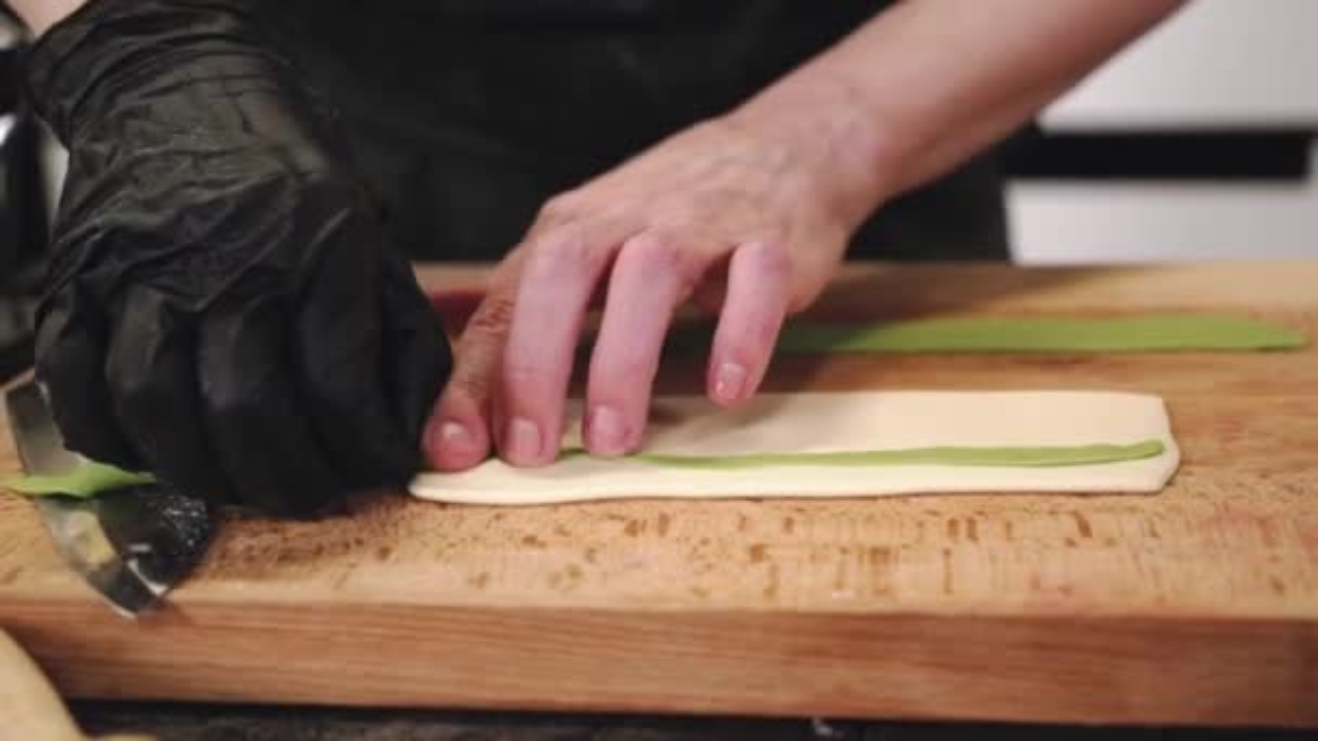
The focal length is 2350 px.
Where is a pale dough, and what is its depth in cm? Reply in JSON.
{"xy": [842, 432], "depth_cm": 73.4}
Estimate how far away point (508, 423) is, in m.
0.713
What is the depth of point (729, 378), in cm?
70.9
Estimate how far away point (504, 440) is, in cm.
71.5
